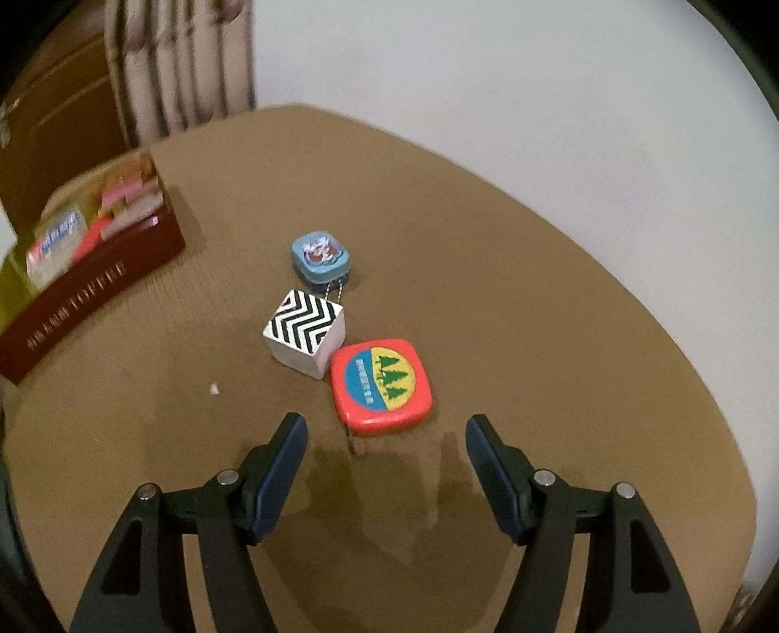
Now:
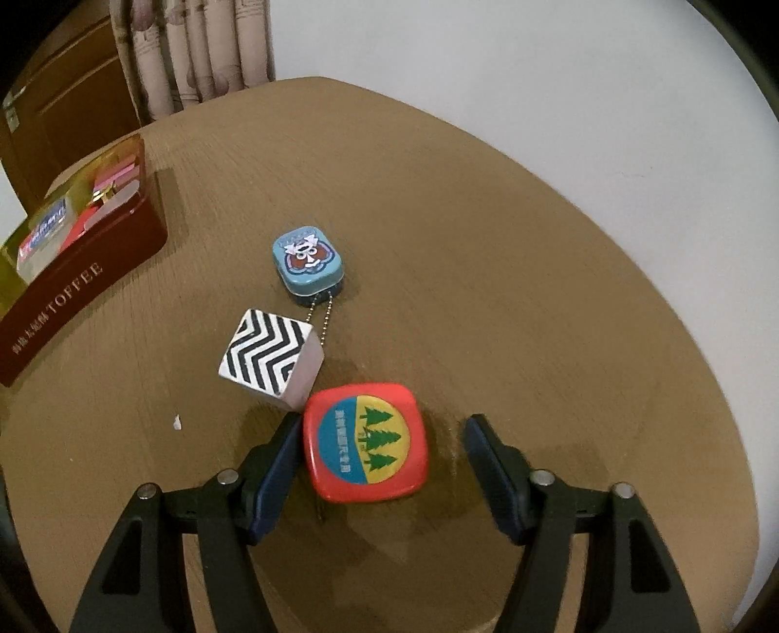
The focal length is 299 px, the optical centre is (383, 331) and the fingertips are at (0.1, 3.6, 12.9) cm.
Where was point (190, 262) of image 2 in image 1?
[211, 264]
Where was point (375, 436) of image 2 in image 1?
[388, 375]
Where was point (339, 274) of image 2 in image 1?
[347, 267]
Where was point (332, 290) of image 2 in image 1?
[342, 280]
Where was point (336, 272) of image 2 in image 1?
[345, 265]
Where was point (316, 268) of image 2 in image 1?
[330, 261]
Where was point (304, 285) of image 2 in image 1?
[321, 274]
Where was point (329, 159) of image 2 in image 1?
[323, 179]
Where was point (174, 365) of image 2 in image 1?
[207, 346]
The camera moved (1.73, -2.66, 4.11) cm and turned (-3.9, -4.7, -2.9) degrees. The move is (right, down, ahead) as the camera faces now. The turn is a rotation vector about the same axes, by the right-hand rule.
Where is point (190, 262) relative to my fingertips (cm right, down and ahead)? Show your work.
Match in image 1: (211, 264)
Lens distortion: too large to triangulate
Depth by eye ≈ 17.1 cm
Right of the camera ≈ -13.3 cm
Down from the camera ≈ -4.8 cm
Offset = (right, down, depth) − fingertips = (-13.3, -4.8, 17.1) − (0.1, 3.6, 12.9) = (-13.4, -8.4, 4.2) cm
Between the fingers? no
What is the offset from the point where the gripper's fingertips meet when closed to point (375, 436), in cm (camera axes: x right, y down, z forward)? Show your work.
Match in image 1: (388, 375)
Lens distortion: small
Without the rotation = (388, 375) rotated by (3.9, 4.7, 2.9) degrees = (411, 355)
Parallax in y = 355 − 436 = -81 px
Pixels from centre = 355 − 331 = 24 px
Depth = (focal length × move down − pixels from centre × move ahead) / parallax = (299 × (-2.66) − 24 × 4.11) / (-81) = (-795.34 − 98.64) / (-81) = -893.98 / (-81) = 11.0 cm
Right of the camera = (x − centre x) × depth / focal length = (375 − 383) × 11.0 / 299 = -0.3 cm
Down from the camera = (y − centre y) × depth / focal length = (436 − 331) × 11.0 / 299 = 3.9 cm
Offset = (right, down, depth) − fingertips = (-0.3, 3.9, 11.0) − (0.1, 3.6, 12.9) = (-0.4, 0.3, -1.9) cm
Between the fingers? yes
